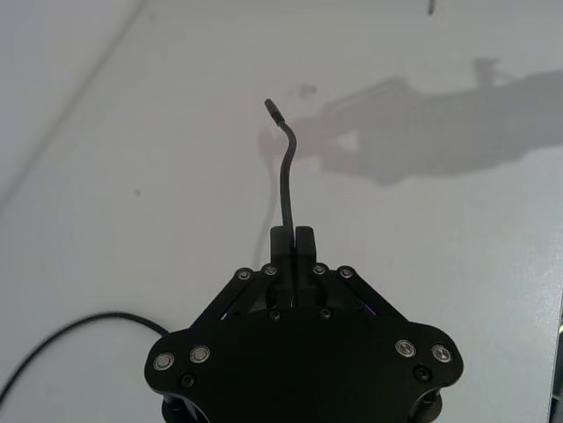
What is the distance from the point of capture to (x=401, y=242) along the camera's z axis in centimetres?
23.5

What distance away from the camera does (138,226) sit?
31.3 centimetres

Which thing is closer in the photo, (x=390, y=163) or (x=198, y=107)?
(x=390, y=163)

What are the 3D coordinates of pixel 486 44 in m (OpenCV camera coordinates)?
(0.168, -0.140, 0.281)

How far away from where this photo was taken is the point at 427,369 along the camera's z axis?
96mm

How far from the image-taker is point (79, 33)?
0.423 metres

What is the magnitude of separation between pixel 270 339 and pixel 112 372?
0.706 feet

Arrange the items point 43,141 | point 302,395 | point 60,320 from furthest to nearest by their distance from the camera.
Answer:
point 43,141 > point 60,320 > point 302,395

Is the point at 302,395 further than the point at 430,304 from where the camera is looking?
No

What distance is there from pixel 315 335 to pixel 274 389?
0.072ft

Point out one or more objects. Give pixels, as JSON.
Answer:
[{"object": "data cable", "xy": [287, 189]}]

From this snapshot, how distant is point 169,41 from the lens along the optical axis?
1.390 ft

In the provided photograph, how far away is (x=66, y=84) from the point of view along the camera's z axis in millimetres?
423

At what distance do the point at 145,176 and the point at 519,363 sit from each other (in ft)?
1.064

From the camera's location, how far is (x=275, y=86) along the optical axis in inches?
13.16

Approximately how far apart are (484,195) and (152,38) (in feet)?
1.388

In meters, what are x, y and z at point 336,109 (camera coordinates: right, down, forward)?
(0.047, -0.091, 0.300)

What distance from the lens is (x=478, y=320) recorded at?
202 millimetres
